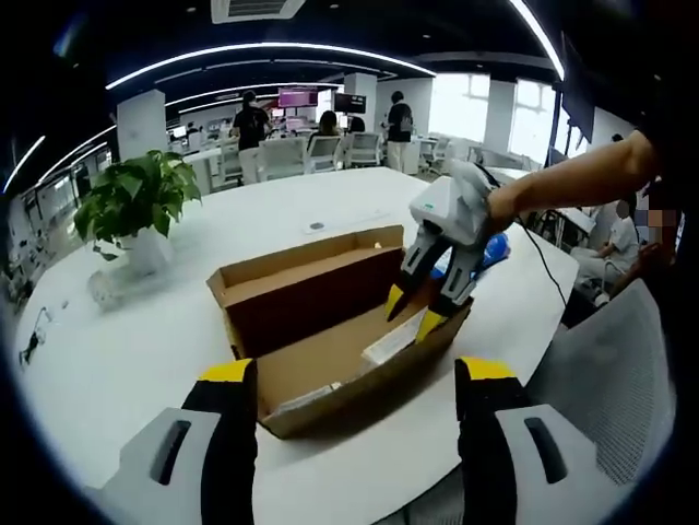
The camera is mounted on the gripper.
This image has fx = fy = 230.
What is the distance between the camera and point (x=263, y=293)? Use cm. ~27.0 centimetres.
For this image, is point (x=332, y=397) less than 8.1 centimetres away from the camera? No.
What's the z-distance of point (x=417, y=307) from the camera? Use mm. ~374 millimetres.
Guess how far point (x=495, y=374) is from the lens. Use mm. ~85 millimetres.
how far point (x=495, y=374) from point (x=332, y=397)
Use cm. ~15.4 centimetres.
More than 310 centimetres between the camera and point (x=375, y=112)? Yes.
